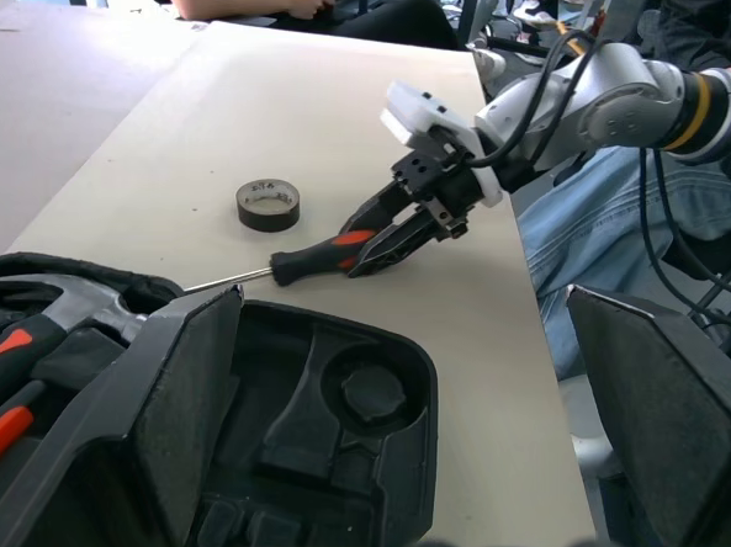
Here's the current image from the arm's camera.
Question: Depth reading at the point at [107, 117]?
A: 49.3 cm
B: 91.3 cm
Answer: A: 49.3 cm

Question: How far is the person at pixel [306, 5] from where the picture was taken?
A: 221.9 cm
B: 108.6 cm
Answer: B: 108.6 cm

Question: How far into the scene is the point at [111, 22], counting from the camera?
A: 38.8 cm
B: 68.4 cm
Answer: B: 68.4 cm

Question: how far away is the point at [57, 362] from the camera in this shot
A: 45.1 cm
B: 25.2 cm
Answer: B: 25.2 cm

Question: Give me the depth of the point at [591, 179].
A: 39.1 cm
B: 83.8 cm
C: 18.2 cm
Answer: B: 83.8 cm

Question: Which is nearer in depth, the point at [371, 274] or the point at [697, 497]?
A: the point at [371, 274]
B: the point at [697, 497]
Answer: B: the point at [697, 497]

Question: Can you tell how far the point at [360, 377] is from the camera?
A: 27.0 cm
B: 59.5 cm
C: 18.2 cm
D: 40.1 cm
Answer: A: 27.0 cm

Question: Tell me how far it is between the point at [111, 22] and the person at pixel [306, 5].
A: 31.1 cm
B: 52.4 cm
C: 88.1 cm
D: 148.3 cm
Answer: B: 52.4 cm

